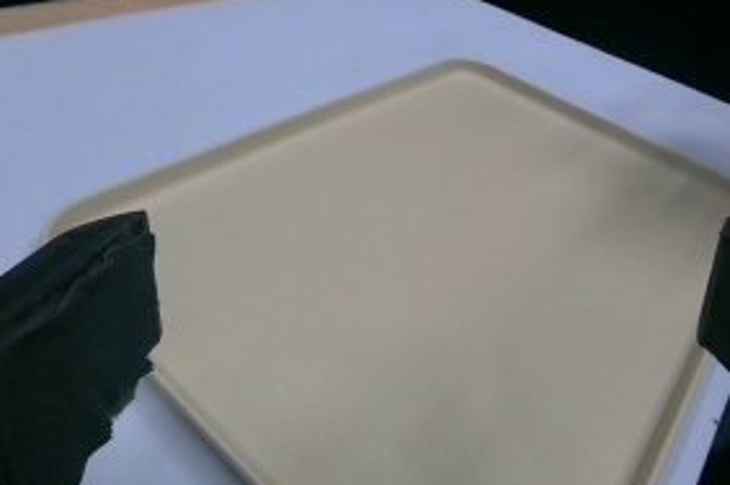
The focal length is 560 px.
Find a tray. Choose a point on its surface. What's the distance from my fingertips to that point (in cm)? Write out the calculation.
Where the fingertips would meet: pixel (424, 251), depth: about 11.4 cm
Tray: pixel (434, 256), depth: about 29.5 cm
Ahead = object depth - fingertip depth = 29.5 - 11.4 = 18.1 cm
Right of the fingertips: about 2.1 cm
Down from the fingertips: about 1.5 cm
Total distance = sqrt(ahead^2 + right^2 + down^2) = sqrt(18.1^2 + 2.1^2 + 1.5^2) = 18.3 cm
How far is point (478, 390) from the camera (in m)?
0.234
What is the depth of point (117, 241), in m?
0.078
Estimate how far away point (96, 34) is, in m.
0.431
